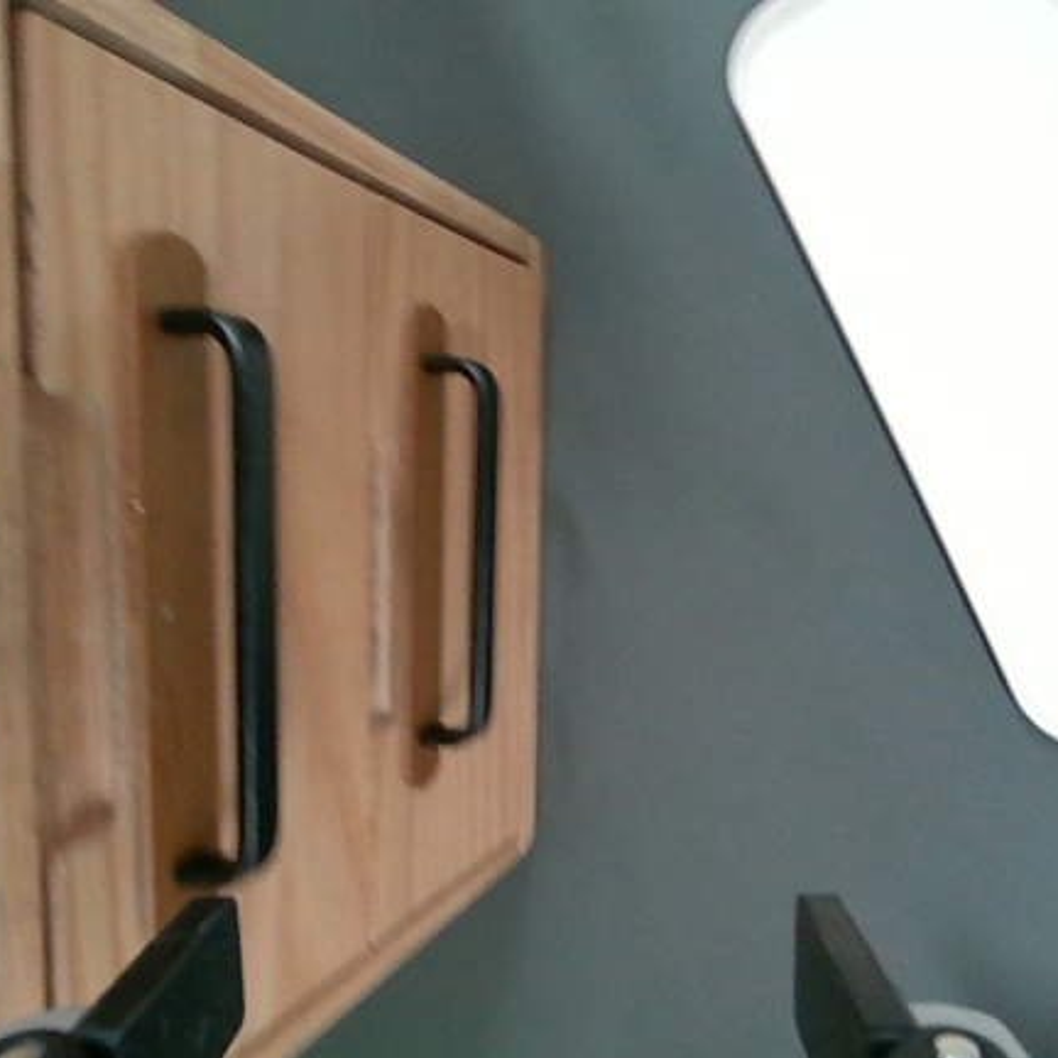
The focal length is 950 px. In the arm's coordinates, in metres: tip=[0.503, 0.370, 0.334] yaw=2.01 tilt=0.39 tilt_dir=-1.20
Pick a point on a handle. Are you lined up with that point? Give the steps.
Handle: at (243, 344)
Where the gripper would land: (815, 621)
Offset right in the picture ≈ -0.117 m
Offset up in the picture ≈ 0.111 m
Picture right, in the arm's axes = (cos(yaw), sin(yaw)) = (cos(2.01), sin(2.01)) = (-0.425, 0.905)
Picture up, in the arm's axes = (-sin(yaw), cos(yaw)) = (-0.905, -0.425)
Move = offset right * picture right + offset up * picture up = -0.117 * (-0.425, 0.905) + 0.111 * (-0.905, -0.425) = (-0.051, -0.153) m
Target = tip + move = (0.503, 0.370) + (-0.051, -0.153) = (0.452, 0.217) m
Length of the move = sqrt((-0.051)^2 + (-0.153)^2) = 0.161 m
Lined up (within 0.02 m)? 0.161 >= 0.02, so no
